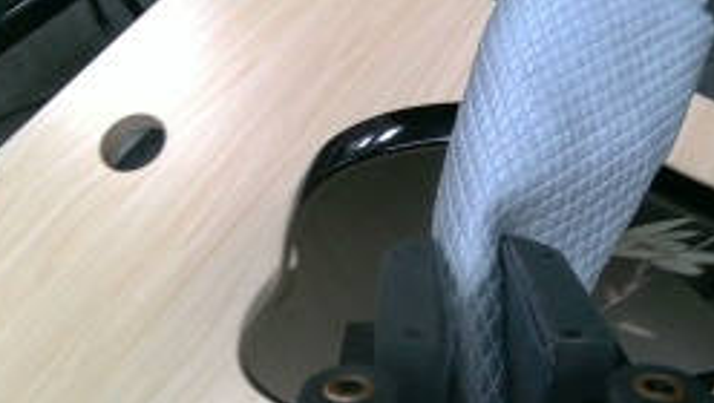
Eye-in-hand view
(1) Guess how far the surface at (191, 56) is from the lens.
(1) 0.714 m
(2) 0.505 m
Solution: (2) 0.505 m
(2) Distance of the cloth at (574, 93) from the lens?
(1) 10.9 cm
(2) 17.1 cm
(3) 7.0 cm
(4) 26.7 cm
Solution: (1) 10.9 cm
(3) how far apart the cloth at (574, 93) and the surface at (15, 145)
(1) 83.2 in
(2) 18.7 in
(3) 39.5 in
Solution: (2) 18.7 in
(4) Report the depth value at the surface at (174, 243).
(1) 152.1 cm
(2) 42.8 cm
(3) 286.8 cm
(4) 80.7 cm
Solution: (2) 42.8 cm
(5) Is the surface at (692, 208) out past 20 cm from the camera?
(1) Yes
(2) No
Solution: (2) No
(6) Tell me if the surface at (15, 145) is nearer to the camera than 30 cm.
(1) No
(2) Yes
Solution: (1) No
